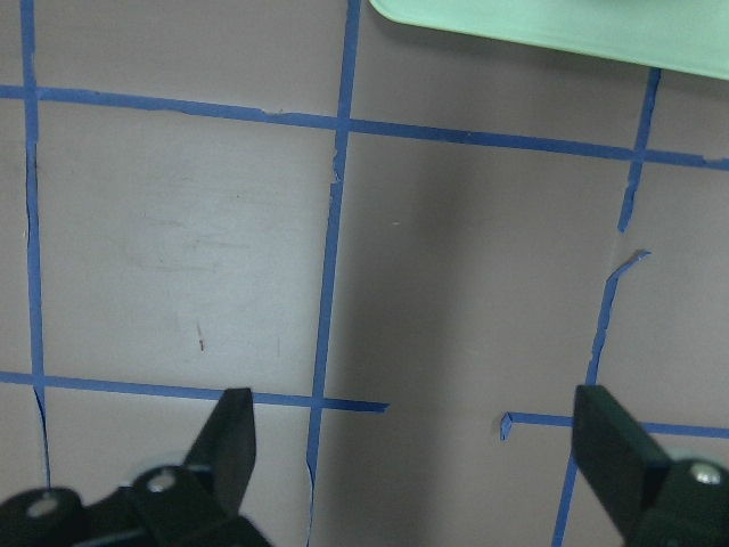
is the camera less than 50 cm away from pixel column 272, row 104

yes

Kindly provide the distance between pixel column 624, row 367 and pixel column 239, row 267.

about 34.2 cm

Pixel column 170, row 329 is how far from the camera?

about 44.5 cm

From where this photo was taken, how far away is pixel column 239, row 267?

about 43.5 cm

